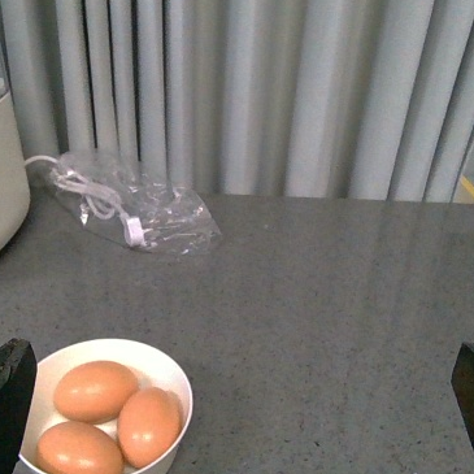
Before grasping the smooth orange-brown oval egg at pixel <75, 451>, does the gripper need to go left?
Yes
Give the distance from the end effector fingertips to the bowl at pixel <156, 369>. Reply in plain English.
The distance separating the bowl from the fingertips is 28.8 centimetres.
Robot, how far up or down in your own frame do you need to shift to line up with the smooth orange-brown oval egg at pixel <75, 451>? Reply in plain English.
In the gripper frame, the vertical correction needed to align with the smooth orange-brown oval egg at pixel <75, 451> is 19.5 centimetres down.
how far ahead of the gripper tips is the smooth orange-brown oval egg at pixel <75, 451> along its axis
Reply in plain English.
Only counting the approach direction, the smooth orange-brown oval egg at pixel <75, 451> is forward of the fingertip plane by 12.8 centimetres.
